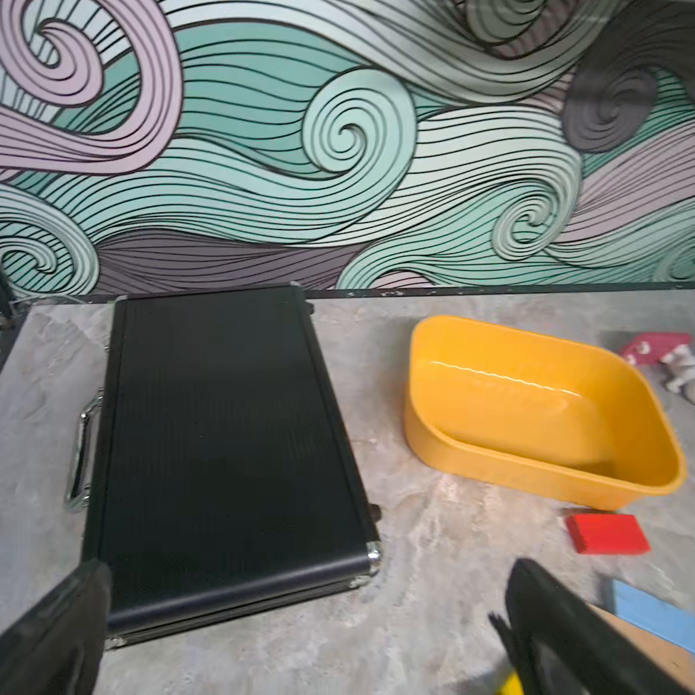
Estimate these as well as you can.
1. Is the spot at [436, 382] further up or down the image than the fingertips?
The spot at [436, 382] is further up in the image.
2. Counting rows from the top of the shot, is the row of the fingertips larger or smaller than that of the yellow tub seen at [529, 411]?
The row number is larger for the fingertips.
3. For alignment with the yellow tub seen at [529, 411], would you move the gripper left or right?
Right for the yellow tub seen at [529, 411].
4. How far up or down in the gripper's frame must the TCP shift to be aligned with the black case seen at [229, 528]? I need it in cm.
The up/down offset of the black case seen at [229, 528] from the tool axis, in gripper coordinates, is 14.9 cm down.
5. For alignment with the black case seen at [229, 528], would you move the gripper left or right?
Left for the black case seen at [229, 528].
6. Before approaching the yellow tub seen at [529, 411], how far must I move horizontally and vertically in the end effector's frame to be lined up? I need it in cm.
It's 25.2 cm to the right and 17.8 cm down in the gripper's frame.
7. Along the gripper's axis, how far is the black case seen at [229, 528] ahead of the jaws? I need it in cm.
Estimated 13.6 cm.
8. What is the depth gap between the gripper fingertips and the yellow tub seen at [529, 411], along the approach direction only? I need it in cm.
Still 30.9 cm.
